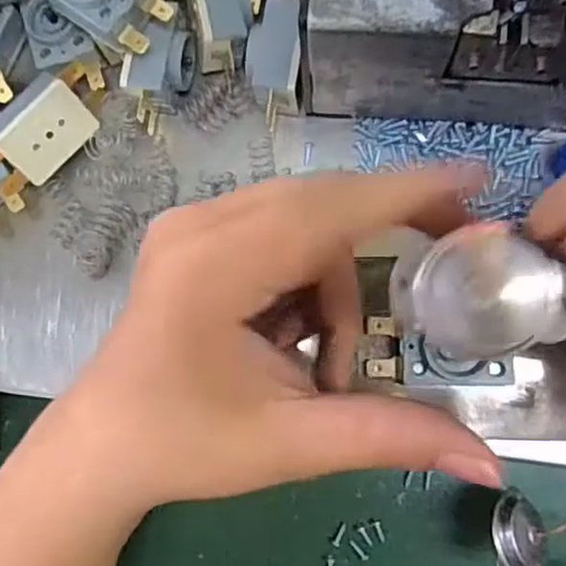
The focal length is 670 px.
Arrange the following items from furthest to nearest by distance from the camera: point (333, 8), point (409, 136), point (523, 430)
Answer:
point (409, 136) > point (523, 430) > point (333, 8)

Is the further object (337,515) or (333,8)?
(337,515)

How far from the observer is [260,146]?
0.273 m

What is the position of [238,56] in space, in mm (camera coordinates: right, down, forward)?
(-18, -88, 261)

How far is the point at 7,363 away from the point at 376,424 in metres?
0.175

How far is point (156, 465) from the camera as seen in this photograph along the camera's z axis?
19.5cm

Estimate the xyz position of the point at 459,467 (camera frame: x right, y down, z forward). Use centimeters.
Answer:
(4.2, 4.4, 16.2)

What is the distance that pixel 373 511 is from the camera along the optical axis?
27.9 centimetres

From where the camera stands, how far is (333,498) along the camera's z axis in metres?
0.281

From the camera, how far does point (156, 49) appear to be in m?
0.257

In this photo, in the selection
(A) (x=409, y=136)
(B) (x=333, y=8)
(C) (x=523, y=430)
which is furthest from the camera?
(A) (x=409, y=136)

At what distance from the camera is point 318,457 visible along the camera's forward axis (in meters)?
0.179

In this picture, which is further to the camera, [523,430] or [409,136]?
[409,136]

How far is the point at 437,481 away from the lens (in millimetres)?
279

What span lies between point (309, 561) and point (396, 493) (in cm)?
4.6

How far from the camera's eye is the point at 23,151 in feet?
0.846

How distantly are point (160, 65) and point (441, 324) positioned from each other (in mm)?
175

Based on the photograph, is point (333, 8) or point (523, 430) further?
point (523, 430)

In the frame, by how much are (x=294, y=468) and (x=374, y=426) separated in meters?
0.028

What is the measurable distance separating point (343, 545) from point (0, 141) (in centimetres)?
21.4

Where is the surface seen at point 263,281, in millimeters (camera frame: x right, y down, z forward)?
(-5, 0, 170)

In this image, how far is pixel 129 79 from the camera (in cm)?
25.6

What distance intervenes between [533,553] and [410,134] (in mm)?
162
